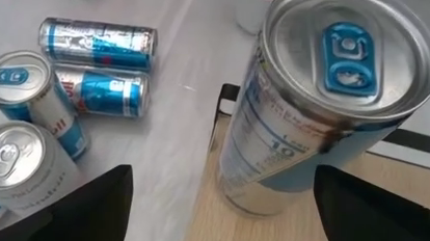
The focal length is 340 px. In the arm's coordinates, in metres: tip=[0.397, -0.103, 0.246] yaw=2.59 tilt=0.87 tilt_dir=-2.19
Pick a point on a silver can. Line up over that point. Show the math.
Silver can: pixel (312, 107)
Going straight down, the gripper lands at: (196, 237)
Error right in the picture ≈ 0.023 m
Error up in the picture ≈ 0.012 m
Picture right, in the arm's axes = (cos(yaw), sin(yaw)) = (cos(2.59), sin(2.59)) = (-0.852, 0.524)
Picture up, in the arm's axes = (-sin(yaw), cos(yaw)) = (-0.524, -0.852)
Move = error right * picture right + error up * picture up = 0.023 * (-0.852, 0.524) + 0.012 * (-0.524, -0.852) = (-0.026, 0.002) m
Target = tip + move = (0.397, -0.103) + (-0.026, 0.002) = (0.371, -0.101) m
Distance to move = sqrt((-0.026)^2 + 0.002^2) = 0.026 m
Already lined up (within 0.02 m)? 0.026 >= 0.02, so no
